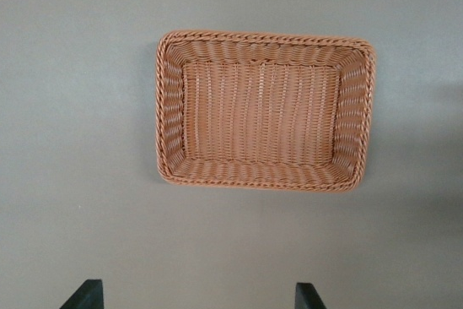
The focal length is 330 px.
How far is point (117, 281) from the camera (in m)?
0.664
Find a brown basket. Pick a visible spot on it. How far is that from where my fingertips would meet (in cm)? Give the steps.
Where the fingertips would meet: pixel (199, 300), depth ≈ 16.4 cm
Brown basket: pixel (260, 110), depth ≈ 58.7 cm
Ahead = object depth − fingertip depth = 58.7 − 16.4 = 42.3 cm
Right of the fingertips ≈ 8.2 cm
Down from the fingertips ≈ -18.1 cm
Distance = √(ahead² + right² + down²) = √(42.3² + 8.2² + (-18.1)²) = 46.7 cm
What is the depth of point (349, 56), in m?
0.532
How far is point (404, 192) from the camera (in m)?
0.614
